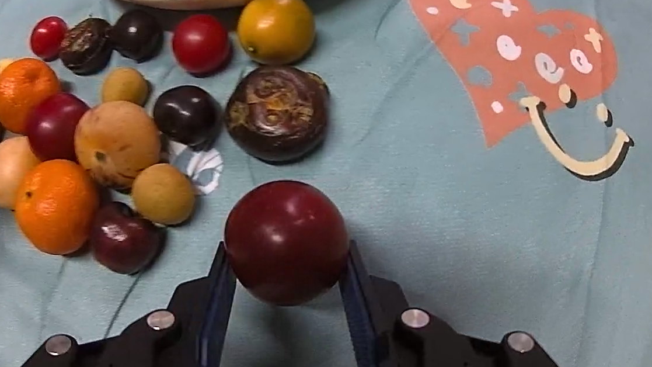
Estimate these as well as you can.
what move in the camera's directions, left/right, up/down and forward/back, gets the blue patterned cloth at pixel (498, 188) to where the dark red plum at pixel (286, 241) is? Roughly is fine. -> 4 in left / 0 in down / 2 in back
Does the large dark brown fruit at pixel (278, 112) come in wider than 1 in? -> yes
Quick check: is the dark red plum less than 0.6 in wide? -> no
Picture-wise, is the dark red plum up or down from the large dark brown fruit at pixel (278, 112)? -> down
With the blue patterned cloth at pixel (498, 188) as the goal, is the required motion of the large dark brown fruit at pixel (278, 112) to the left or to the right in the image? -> right
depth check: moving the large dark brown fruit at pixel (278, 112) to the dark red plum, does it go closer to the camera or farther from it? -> closer
